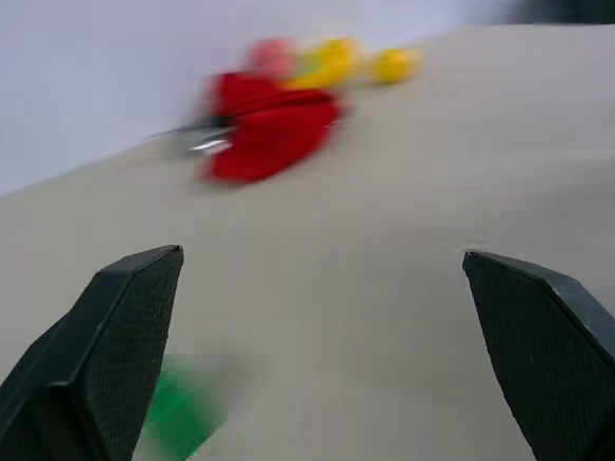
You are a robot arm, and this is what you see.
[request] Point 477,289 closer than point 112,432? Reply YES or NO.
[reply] NO.
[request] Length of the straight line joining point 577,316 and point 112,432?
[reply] 77 millimeters.
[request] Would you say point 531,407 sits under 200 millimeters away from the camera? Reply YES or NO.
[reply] YES.
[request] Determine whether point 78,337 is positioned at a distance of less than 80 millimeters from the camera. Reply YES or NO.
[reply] YES.
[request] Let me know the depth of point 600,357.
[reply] 61 millimeters.
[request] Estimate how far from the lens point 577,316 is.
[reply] 67 millimeters.
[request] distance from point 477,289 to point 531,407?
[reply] 29 millimeters.
